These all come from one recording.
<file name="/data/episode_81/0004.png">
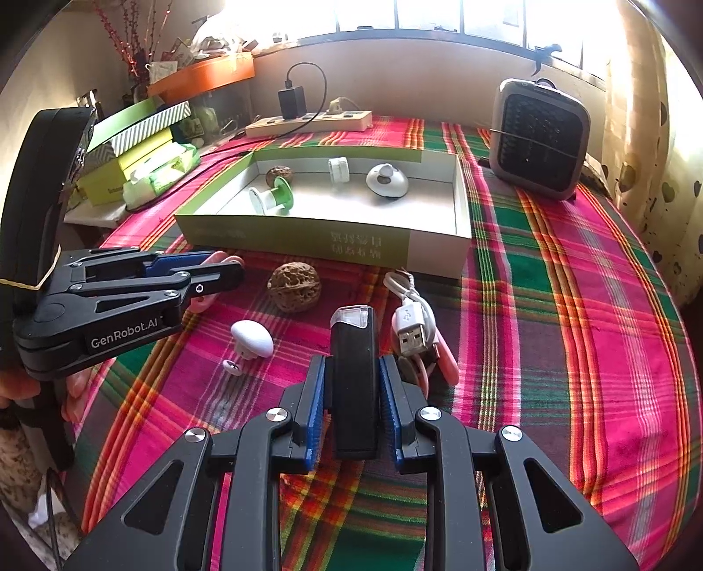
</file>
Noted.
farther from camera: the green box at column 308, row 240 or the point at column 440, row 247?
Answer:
Of the green box at column 308, row 240 and the point at column 440, row 247, the more distant from the viewpoint is the green box at column 308, row 240.
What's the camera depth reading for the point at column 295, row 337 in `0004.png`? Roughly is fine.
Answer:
The depth of the point at column 295, row 337 in `0004.png` is 154 millimetres.
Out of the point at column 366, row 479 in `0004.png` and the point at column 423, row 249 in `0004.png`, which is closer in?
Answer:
Of the point at column 366, row 479 in `0004.png` and the point at column 423, row 249 in `0004.png`, the one in front from the camera's view is the point at column 366, row 479 in `0004.png`.
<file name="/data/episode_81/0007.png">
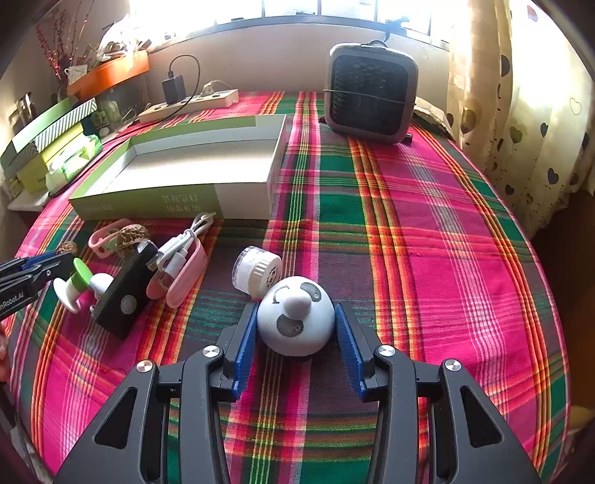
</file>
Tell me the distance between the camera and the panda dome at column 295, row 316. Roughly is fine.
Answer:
The panda dome at column 295, row 316 appears at a camera distance of 104 millimetres.
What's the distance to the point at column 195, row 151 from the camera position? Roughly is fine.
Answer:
The point at column 195, row 151 appears at a camera distance of 255 millimetres.
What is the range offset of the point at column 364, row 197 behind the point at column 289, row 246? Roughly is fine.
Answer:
Seen from the camera, the point at column 364, row 197 lies further off than the point at column 289, row 246 by about 34 millimetres.
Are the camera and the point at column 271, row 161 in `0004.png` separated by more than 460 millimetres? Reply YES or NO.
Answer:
NO
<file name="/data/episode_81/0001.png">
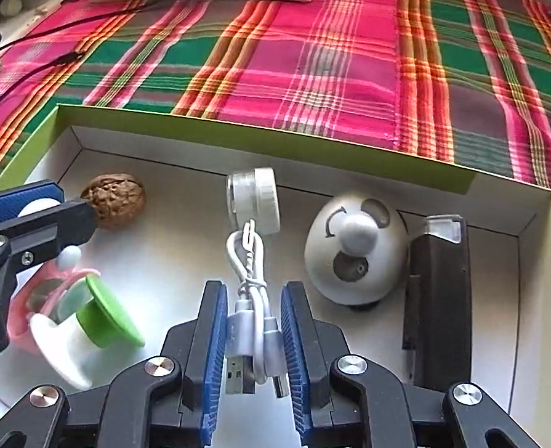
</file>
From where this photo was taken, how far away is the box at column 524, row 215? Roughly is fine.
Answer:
Relative to the camera, the box at column 524, row 215 sits at a depth of 137 millimetres.
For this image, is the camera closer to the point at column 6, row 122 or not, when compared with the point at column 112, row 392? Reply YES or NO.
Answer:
NO
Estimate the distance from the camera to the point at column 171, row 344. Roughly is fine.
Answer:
The estimated depth of the point at column 171, row 344 from the camera is 91 millimetres.
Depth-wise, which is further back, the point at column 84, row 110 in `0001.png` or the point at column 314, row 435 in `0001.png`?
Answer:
Comparing how far the point at column 84, row 110 in `0001.png` and the point at column 314, row 435 in `0001.png` are from the camera, the farther is the point at column 84, row 110 in `0001.png`.
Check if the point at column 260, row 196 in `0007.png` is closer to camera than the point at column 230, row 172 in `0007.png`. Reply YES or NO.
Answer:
YES
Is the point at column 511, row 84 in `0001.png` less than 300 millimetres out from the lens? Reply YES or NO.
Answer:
YES
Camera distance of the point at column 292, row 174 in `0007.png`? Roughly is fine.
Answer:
In camera coordinates, the point at column 292, row 174 in `0007.png` has a depth of 216 millimetres.
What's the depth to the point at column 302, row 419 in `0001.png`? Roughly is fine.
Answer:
Looking through the camera, the point at column 302, row 419 in `0001.png` is about 72 millimetres away.
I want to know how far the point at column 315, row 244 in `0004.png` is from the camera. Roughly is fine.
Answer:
From where the picture was taken, the point at column 315, row 244 in `0004.png` is about 183 millimetres away.
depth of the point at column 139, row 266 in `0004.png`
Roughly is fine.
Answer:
The point at column 139, row 266 in `0004.png` sits 138 millimetres from the camera.
